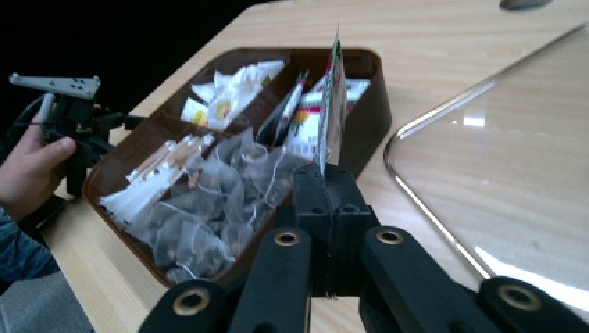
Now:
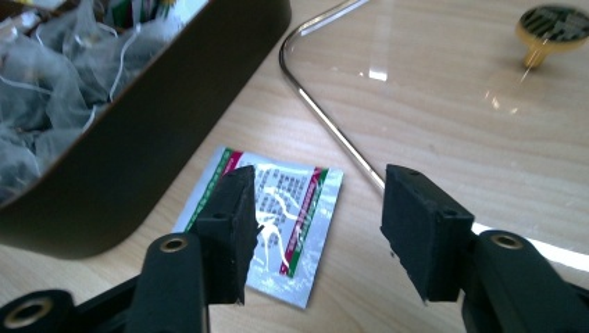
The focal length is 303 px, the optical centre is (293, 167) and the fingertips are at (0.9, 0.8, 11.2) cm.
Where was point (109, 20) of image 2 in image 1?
[258, 137]
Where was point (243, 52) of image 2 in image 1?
[356, 155]
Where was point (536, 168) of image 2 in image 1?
out of view
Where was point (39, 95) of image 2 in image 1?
[220, 197]
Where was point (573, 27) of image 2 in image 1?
out of view
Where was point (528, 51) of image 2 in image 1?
out of view
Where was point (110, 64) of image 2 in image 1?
[263, 174]
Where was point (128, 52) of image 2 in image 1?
[278, 166]
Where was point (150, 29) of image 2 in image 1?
[293, 149]
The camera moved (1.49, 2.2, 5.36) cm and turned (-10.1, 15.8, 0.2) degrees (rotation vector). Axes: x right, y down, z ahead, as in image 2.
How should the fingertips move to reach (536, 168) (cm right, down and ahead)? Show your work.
Match in image 1: out of view, so can't triangulate
Depth ~ 15.2 cm
Right of the camera ~ 12.4 cm
Down from the camera ~ 0.1 cm
From the fingertips = (right, down, depth) - fingertips = (12.4, 0.1, 15.2) - (0.9, 0.8, 11.2) = (11.5, -0.7, 4.0) cm
Between the fingers? no
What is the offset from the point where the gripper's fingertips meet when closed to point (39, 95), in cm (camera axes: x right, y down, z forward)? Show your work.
Match in image 1: (220, 197)
Lens distortion: small
Without the rotation = (220, 197) rotated by (10.1, -15.8, -0.2) degrees = (123, 144)
Shift in x = 123 - 39 = 84 px
Pixels from centre = 123 - 293 = -170 px
Depth = (focal length * move right - pixels from centre * move ahead) / shift = (303 * 1.49 - (-170) * 5.36) / 84 = (451.47 - (-911.2)) / 84 = 1362.67 / 84 = 16.2 cm
Right of the camera = (x - centre x) * depth / focal length = (39 - 293) * 16.2 / 303 = -13.6 cm
Down from the camera = (y - centre y) * depth / focal length = (95 - 167) * 16.2 / 303 = -3.8 cm
From the fingertips = (right, down, depth) - fingertips = (-13.6, -3.8, 16.2) - (0.9, 0.8, 11.2) = (-14.5, -4.6, 5.0) cm
Between the fingers? no
